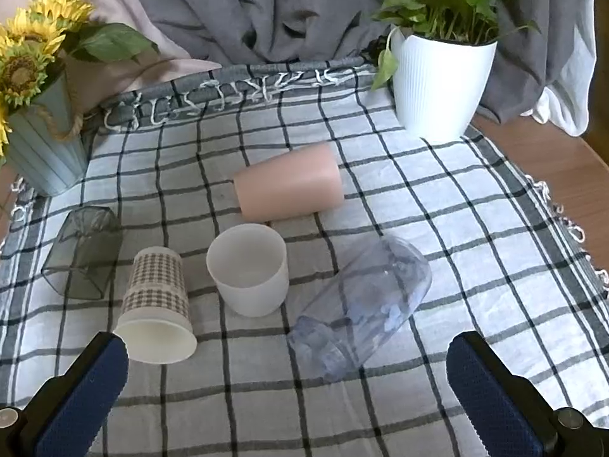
**From the camera's spot, on which side of the patterned paper cup at <157, 304> should I tell someone to look for the sunflower vase, right or left?**
left

**If this photo were printed on thin paper and viewed from the printed side, on which side would the sunflower vase be: right or left?**
left

**Suppose a toss meant for the white cup at <249, 269> hit the white potted plant instead. Did it go wide to the right or left of the target, as seen by the camera?**
right

**Compared with the sunflower vase, does the patterned paper cup at <157, 304> have more room between it and the photo's top edge?**
yes

**Suppose a robot labels objects in order along a horizontal pass, and the white cup at <249, 269> gets a later label than the white potted plant. Did it start at the left or right?**
right

**If the patterned paper cup at <157, 304> and the pink cup at <288, 184> were packed in a box in reverse order from how the photo shows them, which side would the patterned paper cup at <157, 304> be on, right or left?**
right

